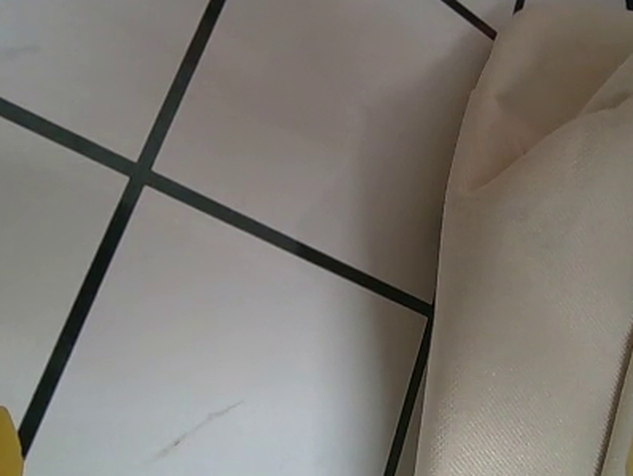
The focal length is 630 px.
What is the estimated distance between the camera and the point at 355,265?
18.4cm

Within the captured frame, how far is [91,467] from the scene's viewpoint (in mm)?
145

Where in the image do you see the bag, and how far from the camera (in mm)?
[559,303], 148 mm

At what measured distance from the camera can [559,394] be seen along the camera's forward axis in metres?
0.151

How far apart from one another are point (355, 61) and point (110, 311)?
3.95 inches

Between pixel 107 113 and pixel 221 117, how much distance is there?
0.029m

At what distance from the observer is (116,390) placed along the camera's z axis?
0.148 meters

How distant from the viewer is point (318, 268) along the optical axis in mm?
178

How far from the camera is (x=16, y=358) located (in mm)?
138

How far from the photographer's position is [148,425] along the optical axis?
5.96 inches

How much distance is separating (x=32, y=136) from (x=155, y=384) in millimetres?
65

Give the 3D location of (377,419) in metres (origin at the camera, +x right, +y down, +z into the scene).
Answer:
(0.018, 0.052, 0.185)

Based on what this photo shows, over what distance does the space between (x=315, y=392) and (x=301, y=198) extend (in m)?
0.054

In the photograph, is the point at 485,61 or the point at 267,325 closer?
the point at 267,325

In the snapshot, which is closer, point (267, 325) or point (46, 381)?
point (46, 381)

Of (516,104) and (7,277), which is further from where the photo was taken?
(516,104)

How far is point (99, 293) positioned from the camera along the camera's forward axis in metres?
0.147

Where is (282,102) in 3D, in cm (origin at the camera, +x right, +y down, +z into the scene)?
(-1.0, -3.8, 17.4)
